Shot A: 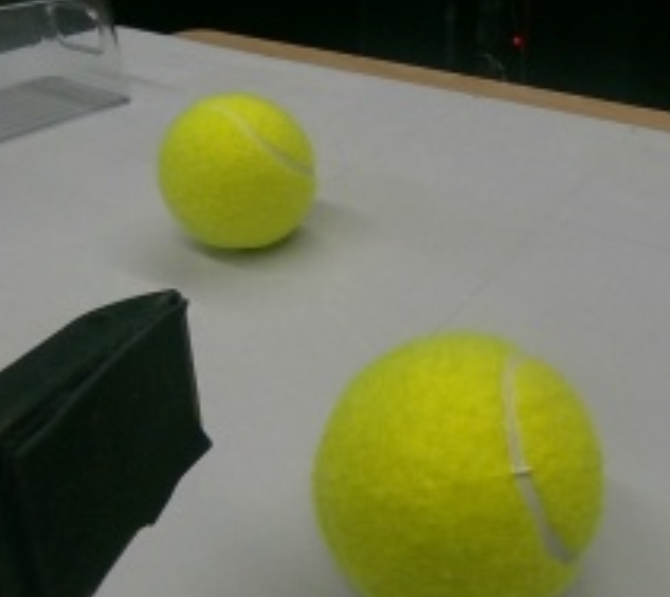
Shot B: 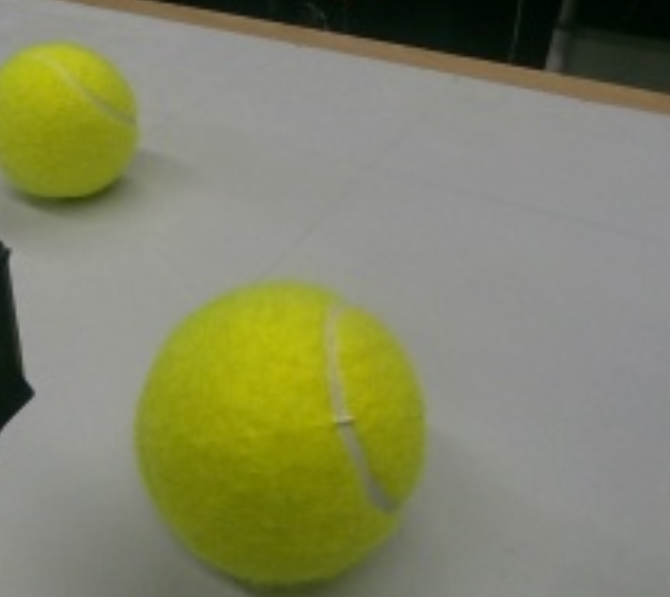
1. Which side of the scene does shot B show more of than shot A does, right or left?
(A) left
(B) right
B
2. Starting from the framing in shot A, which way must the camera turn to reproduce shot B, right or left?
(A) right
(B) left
A
